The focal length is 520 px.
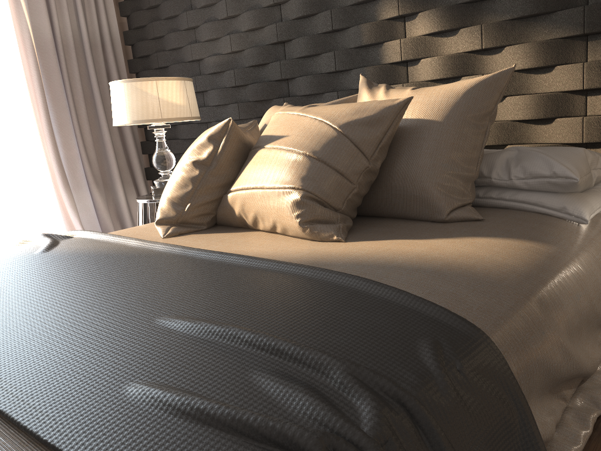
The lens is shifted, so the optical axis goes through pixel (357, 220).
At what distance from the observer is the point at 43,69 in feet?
11.2

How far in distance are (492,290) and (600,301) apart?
1.42 feet

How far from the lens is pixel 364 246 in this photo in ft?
4.53

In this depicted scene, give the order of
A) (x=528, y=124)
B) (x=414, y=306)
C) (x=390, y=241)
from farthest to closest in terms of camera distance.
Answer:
(x=528, y=124), (x=390, y=241), (x=414, y=306)

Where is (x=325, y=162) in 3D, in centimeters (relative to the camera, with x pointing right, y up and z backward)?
(-9, 17, -153)

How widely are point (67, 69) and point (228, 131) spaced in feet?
8.34

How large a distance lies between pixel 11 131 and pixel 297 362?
3335mm

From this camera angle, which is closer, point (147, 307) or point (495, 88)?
point (147, 307)

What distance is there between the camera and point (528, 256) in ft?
4.27

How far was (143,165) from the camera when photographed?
156 inches

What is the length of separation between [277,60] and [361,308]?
90.4 inches

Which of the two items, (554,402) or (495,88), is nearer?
(554,402)

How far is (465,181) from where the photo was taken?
1.64 metres

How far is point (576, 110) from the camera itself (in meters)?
2.01

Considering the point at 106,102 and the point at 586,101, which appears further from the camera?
the point at 106,102

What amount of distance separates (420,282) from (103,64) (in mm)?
3509

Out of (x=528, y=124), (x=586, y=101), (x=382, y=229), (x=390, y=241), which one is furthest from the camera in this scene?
(x=528, y=124)

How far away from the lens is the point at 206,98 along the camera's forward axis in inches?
134

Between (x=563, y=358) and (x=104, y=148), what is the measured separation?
3563mm

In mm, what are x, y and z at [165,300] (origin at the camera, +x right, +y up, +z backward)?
(-382, -161, -1031)

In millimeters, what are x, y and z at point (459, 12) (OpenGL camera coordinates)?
(436, 880, -2188)

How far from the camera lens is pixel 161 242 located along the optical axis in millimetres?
1658

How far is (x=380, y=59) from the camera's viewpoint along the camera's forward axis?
2496 millimetres
